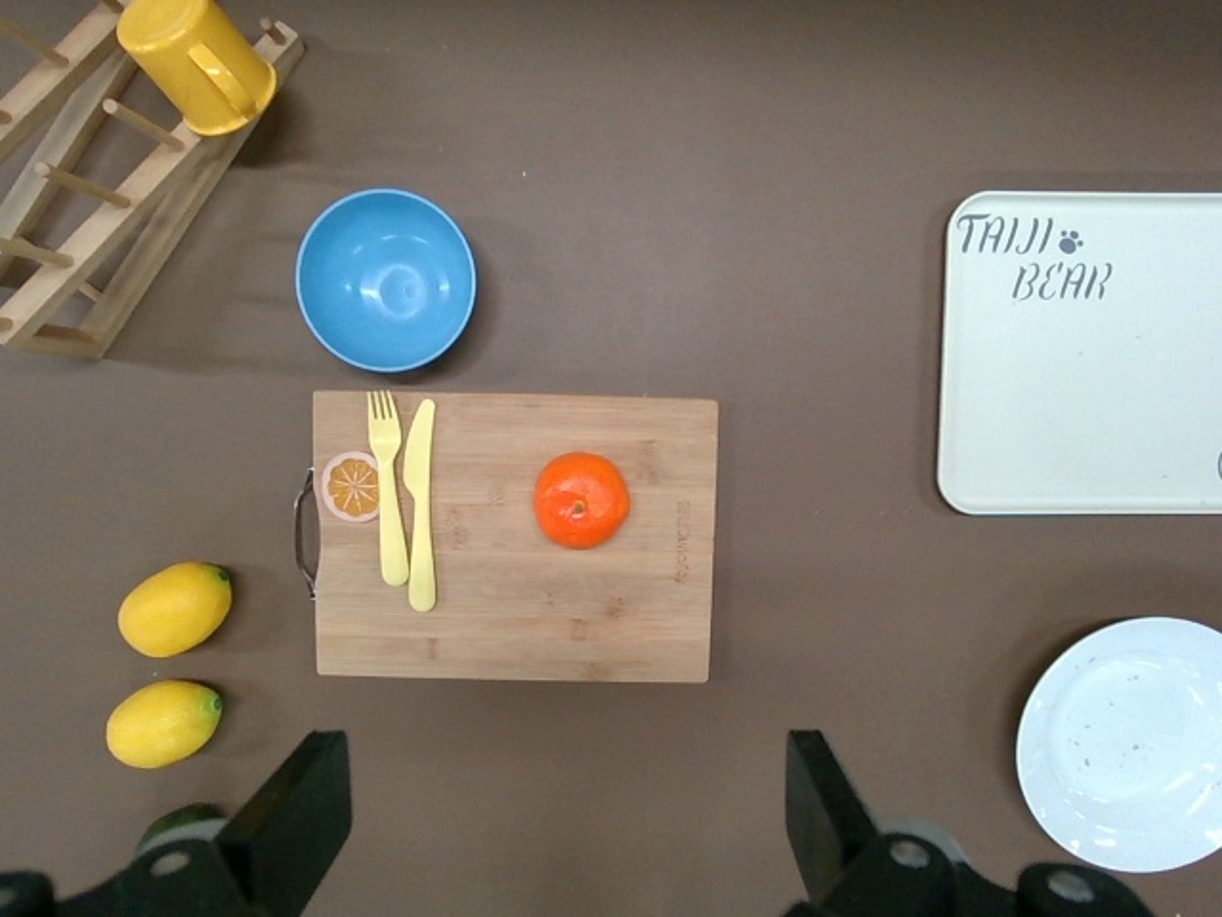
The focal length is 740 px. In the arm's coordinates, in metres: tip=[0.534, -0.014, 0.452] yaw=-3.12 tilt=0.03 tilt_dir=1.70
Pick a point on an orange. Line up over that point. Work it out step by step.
Orange: pixel (583, 501)
Where the gripper would land: (601, 487)
Offset right in the image: about -0.014 m
Offset up in the image: about -0.009 m
Image right, in the arm's axes = (cos(yaw), sin(yaw)) = (cos(-3.12), sin(-3.12)) = (-1.000, -0.022)
Image up, in the arm's axes = (-sin(yaw), cos(yaw)) = (0.022, -1.000)
Move = offset right * image right + offset up * image up = -0.014 * (-1.000, -0.022) + (-0.009) * (0.022, -1.000) = (0.014, 0.009) m
Target = tip + move = (0.534, -0.014) + (0.014, 0.009) = (0.548, -0.005) m
Length of the move = sqrt(0.014^2 + 0.009^2) = 0.017 m
Lined up before the move (within 0.02 m)? 0.017 < 0.02, so yes
